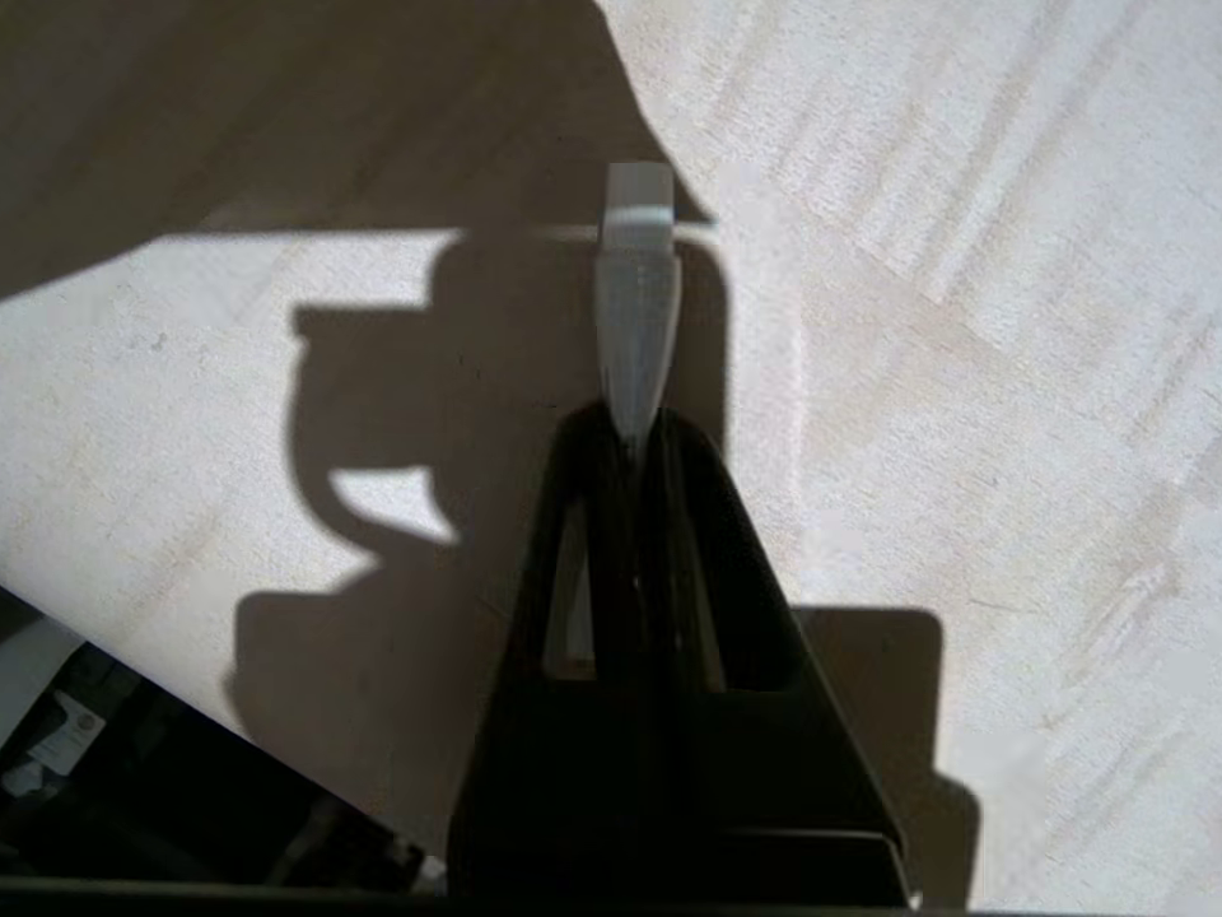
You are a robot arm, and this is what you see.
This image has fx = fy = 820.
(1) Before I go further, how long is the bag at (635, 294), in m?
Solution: close to 0.043 m
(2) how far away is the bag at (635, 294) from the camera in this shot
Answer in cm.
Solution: Depth: 11.0 cm.
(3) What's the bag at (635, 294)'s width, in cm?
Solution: About 1.2 cm across.
